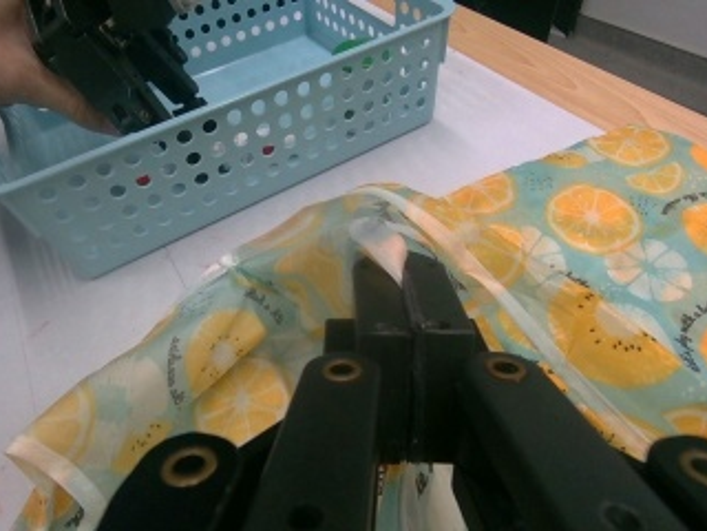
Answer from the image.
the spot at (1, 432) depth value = 0.235 meters.
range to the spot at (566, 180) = 0.299 meters.
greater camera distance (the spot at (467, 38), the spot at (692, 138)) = The spot at (467, 38).
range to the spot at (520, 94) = 0.381 meters.
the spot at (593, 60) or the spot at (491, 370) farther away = The spot at (593, 60).
